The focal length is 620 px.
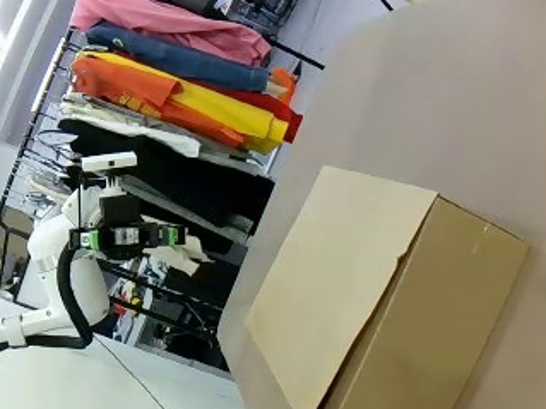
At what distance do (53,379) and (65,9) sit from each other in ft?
16.648

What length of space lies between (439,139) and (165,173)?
5.101 feet

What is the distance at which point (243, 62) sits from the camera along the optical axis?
2081 mm

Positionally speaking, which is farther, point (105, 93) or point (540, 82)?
point (105, 93)

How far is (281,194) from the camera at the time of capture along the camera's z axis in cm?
104.4

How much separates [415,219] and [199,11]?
6.216 feet

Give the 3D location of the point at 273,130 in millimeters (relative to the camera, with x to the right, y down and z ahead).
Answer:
(1, -240, 2015)

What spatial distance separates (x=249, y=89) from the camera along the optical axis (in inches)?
78.95

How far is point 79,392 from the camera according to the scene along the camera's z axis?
1.841m

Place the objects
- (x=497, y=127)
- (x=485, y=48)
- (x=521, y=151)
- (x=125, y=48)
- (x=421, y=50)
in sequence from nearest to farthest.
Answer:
1. (x=521, y=151)
2. (x=497, y=127)
3. (x=485, y=48)
4. (x=421, y=50)
5. (x=125, y=48)

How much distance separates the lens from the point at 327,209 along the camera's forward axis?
1.834 feet

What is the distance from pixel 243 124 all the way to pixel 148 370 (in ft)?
2.888

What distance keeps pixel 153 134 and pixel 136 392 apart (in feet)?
2.753

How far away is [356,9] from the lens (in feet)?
14.508

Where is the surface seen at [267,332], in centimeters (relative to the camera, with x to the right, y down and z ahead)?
(-0.4, 11.7, 56.0)

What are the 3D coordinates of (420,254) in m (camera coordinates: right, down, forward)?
(0.094, 0.030, 0.389)

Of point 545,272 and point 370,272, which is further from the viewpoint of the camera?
point 370,272

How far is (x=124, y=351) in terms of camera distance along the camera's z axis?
6.721 feet

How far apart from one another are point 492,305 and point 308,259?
18.4 centimetres

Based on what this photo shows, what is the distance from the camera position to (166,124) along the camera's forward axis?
205.3 cm

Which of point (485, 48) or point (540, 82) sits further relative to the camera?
point (485, 48)

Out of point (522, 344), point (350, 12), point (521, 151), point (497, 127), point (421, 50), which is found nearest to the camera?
point (522, 344)

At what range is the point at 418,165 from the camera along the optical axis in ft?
2.042
